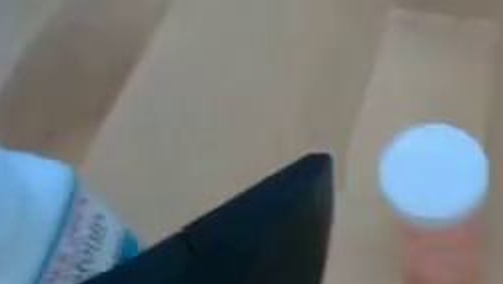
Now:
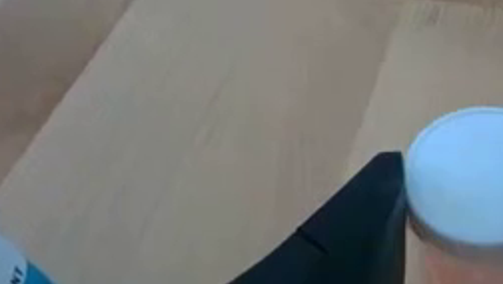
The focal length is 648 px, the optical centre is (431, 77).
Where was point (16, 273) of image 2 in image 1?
[119, 233]
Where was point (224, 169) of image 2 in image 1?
[254, 151]
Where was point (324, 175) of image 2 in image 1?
hidden
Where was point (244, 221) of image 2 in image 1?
hidden
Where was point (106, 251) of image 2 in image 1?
[170, 215]
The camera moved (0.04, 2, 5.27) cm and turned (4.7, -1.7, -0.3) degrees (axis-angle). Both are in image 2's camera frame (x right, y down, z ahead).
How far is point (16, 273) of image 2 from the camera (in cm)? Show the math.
In image 1: (119, 233)
Lens distortion: too large to triangulate
Depth by eye ~ 13.2 cm
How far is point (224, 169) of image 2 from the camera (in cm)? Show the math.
In image 1: (254, 151)
Lens distortion: small
With the camera's turn undone = (254, 151) rotated by (-4.7, 1.7, 0.3) degrees = (272, 204)
Parallax in x = 272 - 224 = 48 px
Pixels from centre = 272 - 431 = -159 px
Depth = (focal length * move right - pixels from centre * move ahead) / parallax = (648 * 0.04 - (-159) * 5.27) / 48 = (25.92 - (-837.93)) / 48 = 863.85 / 48 = 18.0 cm
